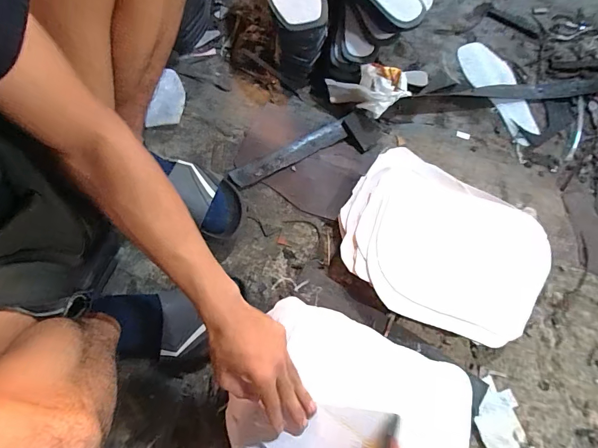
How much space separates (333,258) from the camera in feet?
2.00

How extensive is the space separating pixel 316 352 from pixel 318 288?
4.58 inches

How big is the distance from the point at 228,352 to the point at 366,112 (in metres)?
0.49

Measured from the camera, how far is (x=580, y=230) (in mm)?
646

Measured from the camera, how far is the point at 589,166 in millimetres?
710

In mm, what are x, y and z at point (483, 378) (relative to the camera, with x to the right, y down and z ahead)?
(279, 233, 589)

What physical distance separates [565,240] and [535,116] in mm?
262

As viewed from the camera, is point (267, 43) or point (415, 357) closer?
point (415, 357)

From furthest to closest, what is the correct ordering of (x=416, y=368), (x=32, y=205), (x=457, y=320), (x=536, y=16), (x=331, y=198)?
(x=536, y=16)
(x=331, y=198)
(x=457, y=320)
(x=416, y=368)
(x=32, y=205)

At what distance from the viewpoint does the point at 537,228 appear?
58.5 centimetres

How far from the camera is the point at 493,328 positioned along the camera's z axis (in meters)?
0.56

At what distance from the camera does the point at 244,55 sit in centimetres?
72.2

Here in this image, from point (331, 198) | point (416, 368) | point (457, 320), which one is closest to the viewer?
point (416, 368)

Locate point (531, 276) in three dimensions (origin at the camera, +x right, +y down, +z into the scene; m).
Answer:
(0.357, 0.079, 0.584)

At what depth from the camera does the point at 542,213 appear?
653mm

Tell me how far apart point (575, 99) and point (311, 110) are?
52.9 centimetres

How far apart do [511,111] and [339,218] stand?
17.14 inches

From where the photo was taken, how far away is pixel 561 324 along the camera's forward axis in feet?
1.99

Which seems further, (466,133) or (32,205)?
(466,133)

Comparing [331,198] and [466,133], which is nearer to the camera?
[331,198]

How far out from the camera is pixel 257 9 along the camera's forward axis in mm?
766

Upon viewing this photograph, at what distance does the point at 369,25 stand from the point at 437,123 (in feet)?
0.77

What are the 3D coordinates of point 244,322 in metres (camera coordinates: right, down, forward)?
(-0.062, 0.107, 0.414)
